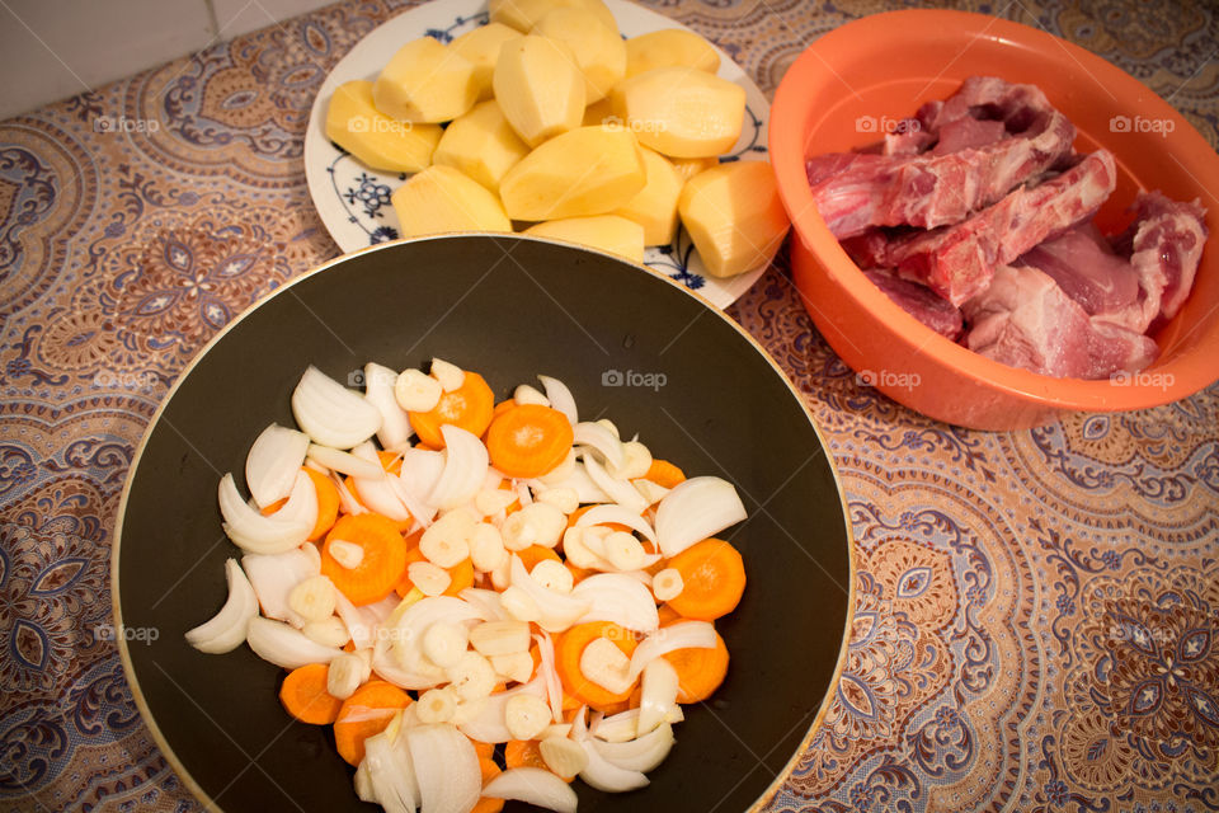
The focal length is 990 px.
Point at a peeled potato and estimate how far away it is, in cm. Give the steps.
Pixel: (575, 175)
Endpoints: (502, 197), (641, 155)
Size in pixels = √((641 − 502)² + (197 − 155)²) = 145 px
Real size ≈ 7.2 cm
Distance from the camera = focal length × real size / size in pixels = 990 × 7.2 / 145 = 49.2 cm
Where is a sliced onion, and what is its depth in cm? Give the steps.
Pixel: (286, 644)
Endpoints: (246, 631), (333, 659)
Size in pixels = √((333 − 246)² + (659 − 631)²) = 91 px
Real size ≈ 3.6 cm
Distance from the camera = focal length × real size / size in pixels = 990 × 3.6 / 91 = 39.2 cm
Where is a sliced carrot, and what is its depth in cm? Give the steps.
Pixel: (372, 560)
Endpoints: (365, 604), (367, 513)
Size in pixels = √((367 − 365)² + (604 − 513)²) = 91 px
Real size ≈ 3.8 cm
Distance from the camera = focal length × real size / size in pixels = 990 × 3.8 / 91 = 41.3 cm
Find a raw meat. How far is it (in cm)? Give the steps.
Pixel: (1005, 229)
Endpoints: (908, 277), (1114, 170)
Size in pixels = √((1114 − 908)² + (277 − 170)²) = 232 px
Real size ≈ 11.5 cm
Distance from the camera = focal length × real size / size in pixels = 990 × 11.5 / 232 = 49.1 cm
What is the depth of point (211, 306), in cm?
52.0
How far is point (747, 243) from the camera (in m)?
0.498
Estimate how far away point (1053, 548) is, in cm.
50.2
